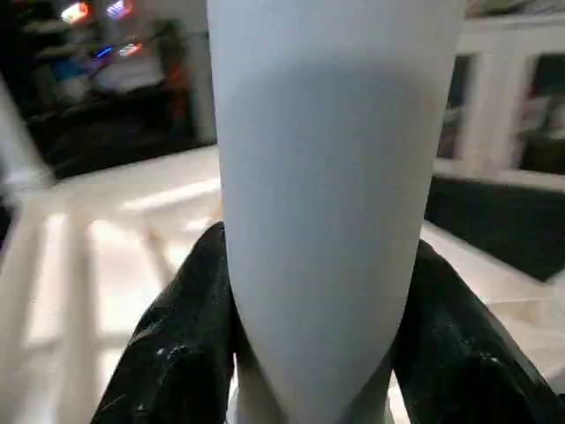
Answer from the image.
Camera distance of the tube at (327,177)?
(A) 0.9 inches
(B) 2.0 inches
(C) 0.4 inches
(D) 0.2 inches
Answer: (B) 2.0 inches
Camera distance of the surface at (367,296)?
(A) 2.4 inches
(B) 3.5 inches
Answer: (A) 2.4 inches
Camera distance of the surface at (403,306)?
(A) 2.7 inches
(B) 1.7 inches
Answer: (A) 2.7 inches
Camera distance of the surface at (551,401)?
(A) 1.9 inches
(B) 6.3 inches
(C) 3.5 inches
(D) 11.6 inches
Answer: (A) 1.9 inches
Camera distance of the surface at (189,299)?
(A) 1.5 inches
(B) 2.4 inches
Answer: (B) 2.4 inches
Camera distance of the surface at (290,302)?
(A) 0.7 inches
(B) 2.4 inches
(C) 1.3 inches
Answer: (B) 2.4 inches
